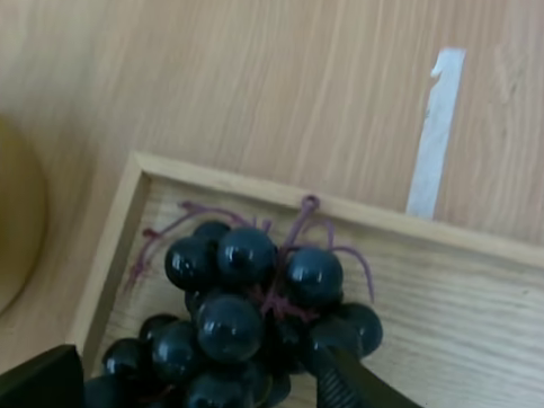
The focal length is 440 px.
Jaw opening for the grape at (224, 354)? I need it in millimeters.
21 millimeters.
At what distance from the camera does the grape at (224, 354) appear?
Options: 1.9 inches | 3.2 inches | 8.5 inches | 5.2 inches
5.2 inches
